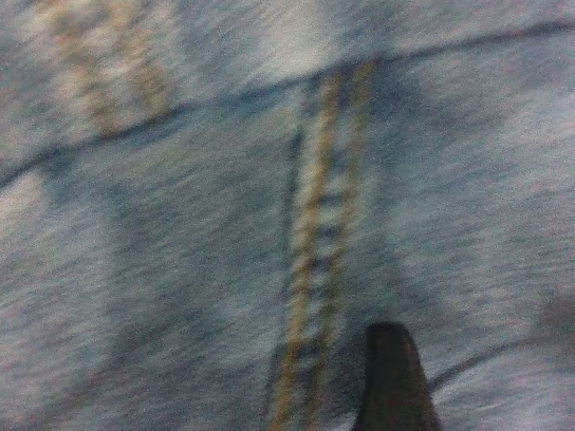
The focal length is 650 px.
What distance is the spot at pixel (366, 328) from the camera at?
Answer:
~132 mm
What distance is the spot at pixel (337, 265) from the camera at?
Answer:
~128 mm
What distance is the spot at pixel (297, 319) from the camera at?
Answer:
~129 mm
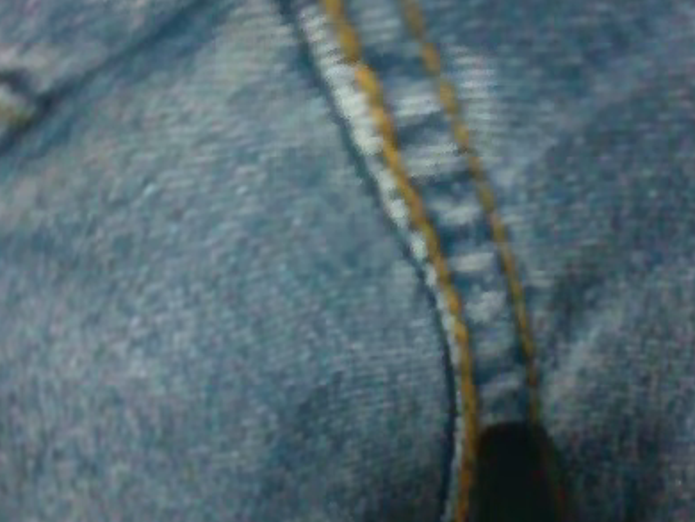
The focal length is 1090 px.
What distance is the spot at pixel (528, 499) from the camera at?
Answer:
~106 mm
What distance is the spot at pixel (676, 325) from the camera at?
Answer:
~116 mm
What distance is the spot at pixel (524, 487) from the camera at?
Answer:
~109 mm
